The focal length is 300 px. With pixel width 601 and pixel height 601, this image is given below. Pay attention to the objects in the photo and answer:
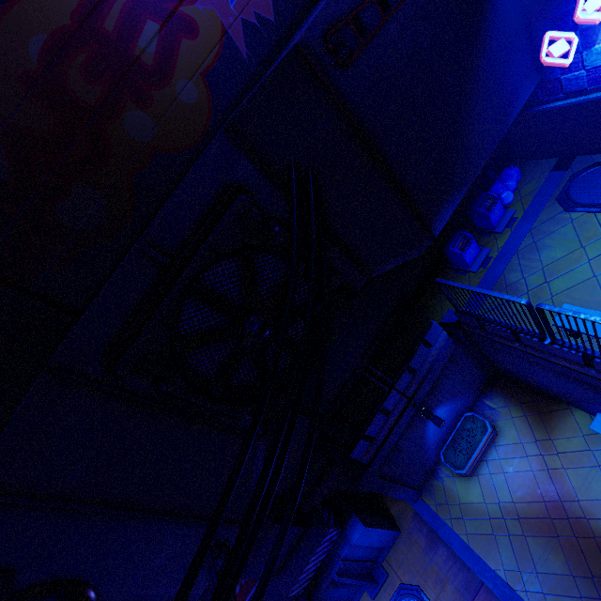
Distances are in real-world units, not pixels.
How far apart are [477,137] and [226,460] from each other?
34.4ft

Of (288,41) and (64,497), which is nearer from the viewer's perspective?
(64,497)

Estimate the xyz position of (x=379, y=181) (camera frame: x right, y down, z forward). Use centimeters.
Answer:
(179, -269, 680)

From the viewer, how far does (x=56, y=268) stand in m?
6.17

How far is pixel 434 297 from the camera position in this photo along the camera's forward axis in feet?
37.4

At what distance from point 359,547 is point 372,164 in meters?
12.8

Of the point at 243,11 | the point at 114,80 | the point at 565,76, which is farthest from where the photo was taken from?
the point at 565,76

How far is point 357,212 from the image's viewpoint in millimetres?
7453

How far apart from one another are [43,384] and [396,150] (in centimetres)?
846

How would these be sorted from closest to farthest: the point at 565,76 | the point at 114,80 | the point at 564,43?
1. the point at 114,80
2. the point at 564,43
3. the point at 565,76

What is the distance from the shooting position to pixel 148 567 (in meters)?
6.34

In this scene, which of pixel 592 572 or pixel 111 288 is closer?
pixel 111 288

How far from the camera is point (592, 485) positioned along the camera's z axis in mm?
9195

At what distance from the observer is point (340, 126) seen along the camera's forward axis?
5.95 metres

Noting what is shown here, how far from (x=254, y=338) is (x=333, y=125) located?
4.68 metres

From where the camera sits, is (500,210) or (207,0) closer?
(207,0)

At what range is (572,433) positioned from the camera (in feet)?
33.0

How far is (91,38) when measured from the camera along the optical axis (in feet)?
18.1

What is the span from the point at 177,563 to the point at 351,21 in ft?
35.9

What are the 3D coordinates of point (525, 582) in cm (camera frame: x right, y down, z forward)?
(682, 855, 911)

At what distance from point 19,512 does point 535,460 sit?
13914 millimetres

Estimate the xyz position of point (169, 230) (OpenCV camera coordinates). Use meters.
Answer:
(-2.66, -1.42, 6.10)

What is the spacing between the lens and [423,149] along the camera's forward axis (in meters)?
6.94
